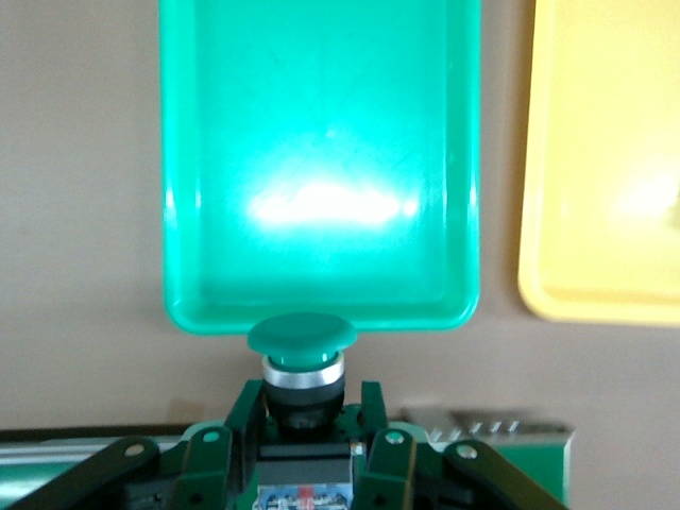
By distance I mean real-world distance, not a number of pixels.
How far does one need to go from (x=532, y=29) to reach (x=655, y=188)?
18.0 centimetres

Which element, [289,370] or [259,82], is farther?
[259,82]

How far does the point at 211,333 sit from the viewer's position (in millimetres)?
324

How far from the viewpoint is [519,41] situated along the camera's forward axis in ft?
1.16

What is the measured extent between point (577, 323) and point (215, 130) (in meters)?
0.36

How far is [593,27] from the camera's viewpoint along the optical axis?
0.36m

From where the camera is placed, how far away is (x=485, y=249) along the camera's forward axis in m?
0.36

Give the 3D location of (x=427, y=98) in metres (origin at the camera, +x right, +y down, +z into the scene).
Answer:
(0.073, -0.136, 0.351)

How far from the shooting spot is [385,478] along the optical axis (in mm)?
93

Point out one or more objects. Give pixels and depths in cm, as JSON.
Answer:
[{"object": "green button", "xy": [302, 356], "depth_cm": 13.3}]

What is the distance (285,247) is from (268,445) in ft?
0.75

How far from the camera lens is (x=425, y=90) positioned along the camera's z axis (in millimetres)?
351

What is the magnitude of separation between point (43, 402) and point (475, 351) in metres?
0.37

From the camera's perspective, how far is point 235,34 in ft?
1.11

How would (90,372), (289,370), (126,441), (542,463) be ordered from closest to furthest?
(126,441) → (289,370) → (542,463) → (90,372)

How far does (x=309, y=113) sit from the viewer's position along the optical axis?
34.5 centimetres

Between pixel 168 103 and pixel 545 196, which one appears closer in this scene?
pixel 168 103

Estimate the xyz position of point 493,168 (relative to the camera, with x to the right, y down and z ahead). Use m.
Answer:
(0.131, -0.077, 0.357)
